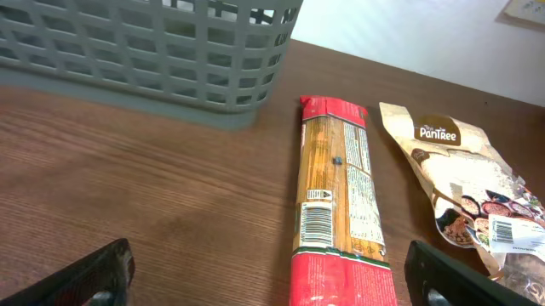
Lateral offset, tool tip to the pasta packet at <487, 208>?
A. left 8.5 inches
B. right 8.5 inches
B

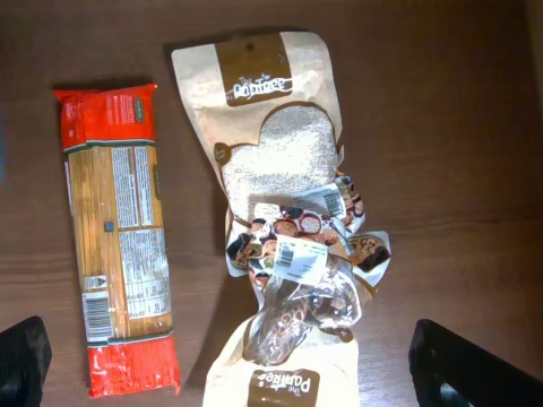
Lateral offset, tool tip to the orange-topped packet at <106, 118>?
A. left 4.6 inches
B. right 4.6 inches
A

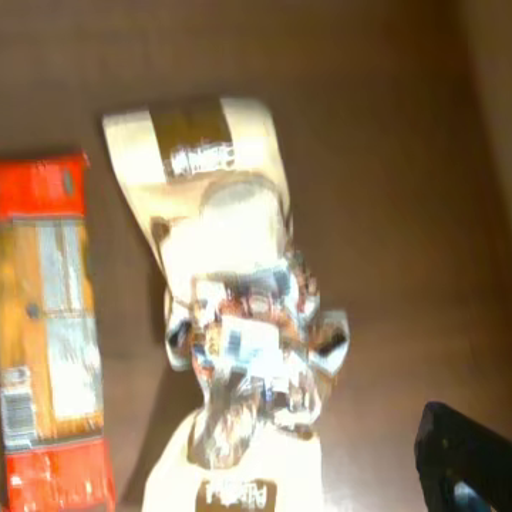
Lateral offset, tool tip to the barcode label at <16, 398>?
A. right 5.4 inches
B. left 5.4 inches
B

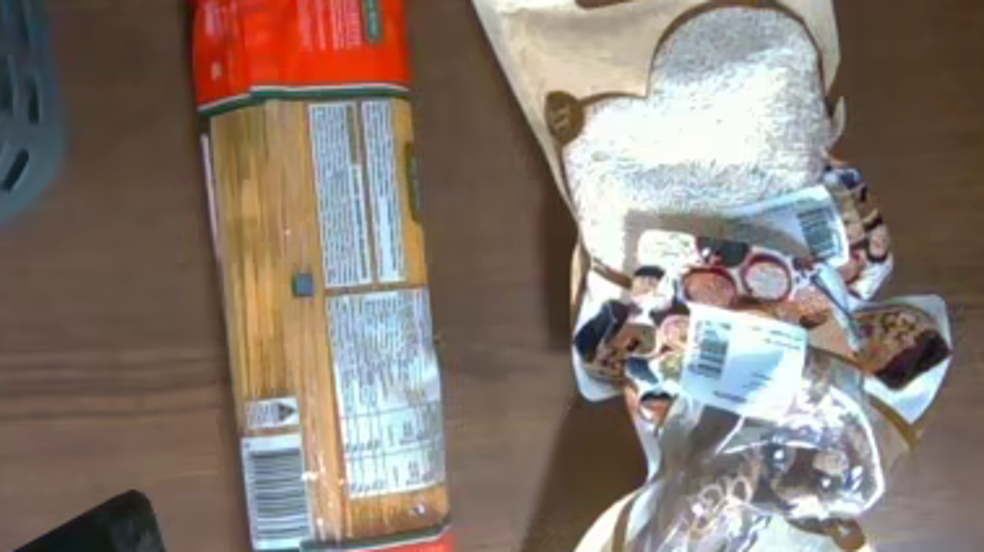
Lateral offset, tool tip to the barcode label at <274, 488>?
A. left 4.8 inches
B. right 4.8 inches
A

